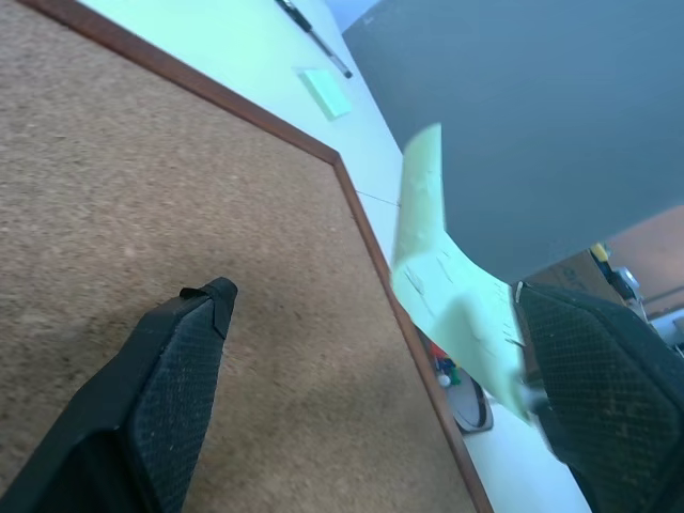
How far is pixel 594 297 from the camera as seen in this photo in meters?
0.082

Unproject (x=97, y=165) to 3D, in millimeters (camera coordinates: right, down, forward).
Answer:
(-80, -32, 136)

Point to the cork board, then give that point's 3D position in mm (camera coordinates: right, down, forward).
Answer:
[161,192], at (-67, -26, 154)

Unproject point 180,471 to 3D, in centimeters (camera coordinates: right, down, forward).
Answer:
(-2.8, 3.6, 7.2)

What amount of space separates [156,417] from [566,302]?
0.077m

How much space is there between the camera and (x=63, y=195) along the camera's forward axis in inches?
4.76

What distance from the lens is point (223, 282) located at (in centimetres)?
11.1

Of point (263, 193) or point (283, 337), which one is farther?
point (263, 193)

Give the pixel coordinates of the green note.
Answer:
(442,289)

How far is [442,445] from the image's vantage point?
24.1 centimetres

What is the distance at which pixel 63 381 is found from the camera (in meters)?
0.098

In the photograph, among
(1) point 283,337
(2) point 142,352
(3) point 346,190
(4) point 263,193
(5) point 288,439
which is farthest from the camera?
(3) point 346,190

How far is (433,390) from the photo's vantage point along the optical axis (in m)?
0.262

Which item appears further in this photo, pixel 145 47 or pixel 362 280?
pixel 362 280

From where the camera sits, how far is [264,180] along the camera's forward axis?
0.220m

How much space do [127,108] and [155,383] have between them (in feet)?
0.446

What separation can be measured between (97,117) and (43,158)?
0.106 feet

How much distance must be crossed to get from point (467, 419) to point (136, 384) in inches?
11.45

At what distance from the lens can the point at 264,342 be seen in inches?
6.34
